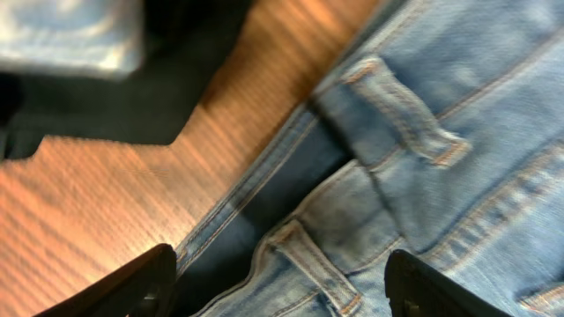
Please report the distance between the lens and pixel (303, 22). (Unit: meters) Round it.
0.13 m or so.
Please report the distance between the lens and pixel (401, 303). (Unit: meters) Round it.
0.08 m or so.
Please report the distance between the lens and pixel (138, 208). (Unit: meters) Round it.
0.14 m or so.
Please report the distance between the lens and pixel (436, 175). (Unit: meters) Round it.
0.13 m or so.
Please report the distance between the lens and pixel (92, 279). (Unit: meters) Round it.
0.15 m or so.
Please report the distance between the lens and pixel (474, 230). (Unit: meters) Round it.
0.13 m or so.
